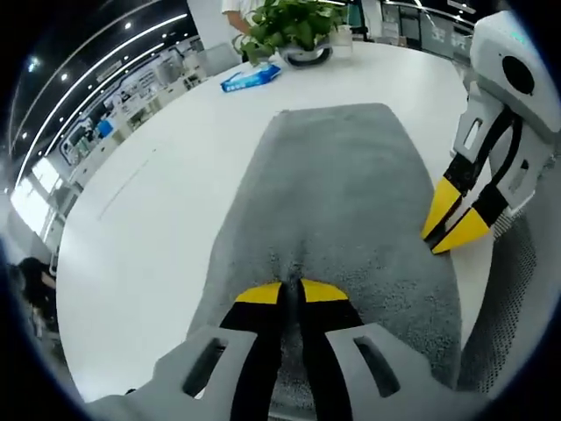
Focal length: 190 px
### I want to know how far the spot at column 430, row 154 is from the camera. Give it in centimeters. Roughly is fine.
17 cm

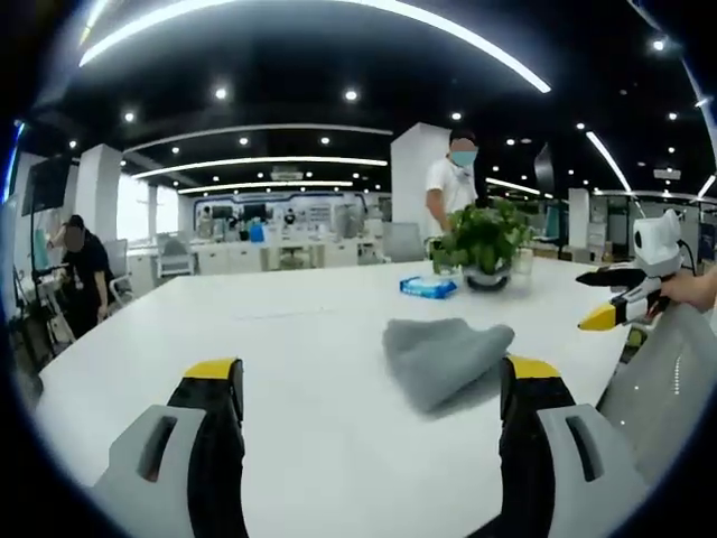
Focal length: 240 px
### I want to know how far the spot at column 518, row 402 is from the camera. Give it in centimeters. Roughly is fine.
6 cm

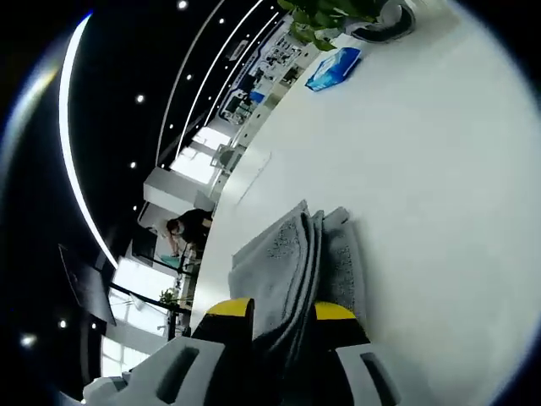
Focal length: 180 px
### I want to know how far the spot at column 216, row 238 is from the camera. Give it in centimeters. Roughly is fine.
73 cm

